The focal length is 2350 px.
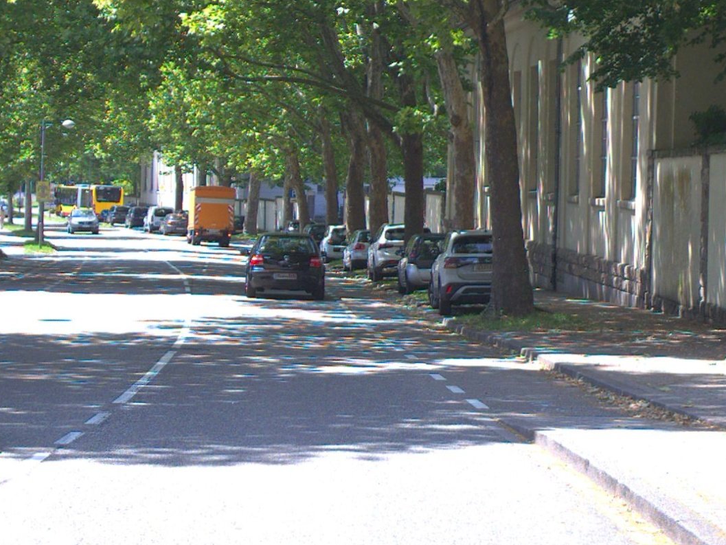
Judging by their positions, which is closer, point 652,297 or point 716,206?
point 716,206

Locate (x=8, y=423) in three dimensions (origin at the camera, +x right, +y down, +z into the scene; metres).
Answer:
(-2.82, 1.19, 18.67)

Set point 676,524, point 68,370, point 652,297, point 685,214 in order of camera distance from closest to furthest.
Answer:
point 676,524, point 68,370, point 685,214, point 652,297

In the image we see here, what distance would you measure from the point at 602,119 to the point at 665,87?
737 cm

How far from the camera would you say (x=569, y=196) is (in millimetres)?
57758

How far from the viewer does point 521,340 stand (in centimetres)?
3214

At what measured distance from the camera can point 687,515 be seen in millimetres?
12309

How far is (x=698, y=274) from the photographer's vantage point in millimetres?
40432

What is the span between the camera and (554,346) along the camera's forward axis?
30.4 meters

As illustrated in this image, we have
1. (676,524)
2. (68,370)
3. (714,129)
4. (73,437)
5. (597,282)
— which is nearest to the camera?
(676,524)

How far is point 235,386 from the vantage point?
76.1 ft

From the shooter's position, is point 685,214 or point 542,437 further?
point 685,214

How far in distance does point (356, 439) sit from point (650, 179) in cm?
3083

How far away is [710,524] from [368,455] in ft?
15.8

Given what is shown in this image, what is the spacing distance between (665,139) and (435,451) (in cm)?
2865

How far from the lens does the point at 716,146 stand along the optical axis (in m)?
38.2

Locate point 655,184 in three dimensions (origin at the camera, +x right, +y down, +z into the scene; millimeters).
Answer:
(5635, -1688, 45440)

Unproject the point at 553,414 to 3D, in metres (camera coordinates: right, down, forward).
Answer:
(1.64, 1.22, 20.34)

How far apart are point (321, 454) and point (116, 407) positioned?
13.7 ft

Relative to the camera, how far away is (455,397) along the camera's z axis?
22.1m

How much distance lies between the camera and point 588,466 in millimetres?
15425

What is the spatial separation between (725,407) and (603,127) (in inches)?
1286

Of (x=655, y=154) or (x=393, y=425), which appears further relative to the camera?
(x=655, y=154)
